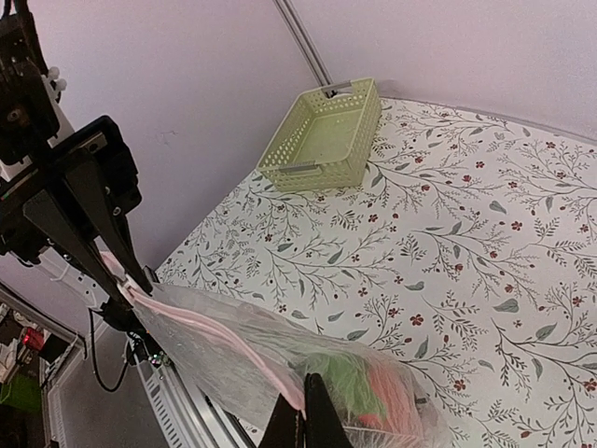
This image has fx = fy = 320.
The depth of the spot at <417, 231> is 0.467 meters.
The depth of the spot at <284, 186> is 0.659 meters.
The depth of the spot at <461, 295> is 0.371 meters.
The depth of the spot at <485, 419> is 0.263 meters.
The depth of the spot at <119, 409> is 0.503 meters.
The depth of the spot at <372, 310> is 0.422 meters.
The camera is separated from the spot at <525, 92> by 0.457 meters.
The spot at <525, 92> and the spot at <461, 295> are 0.407 meters apart.
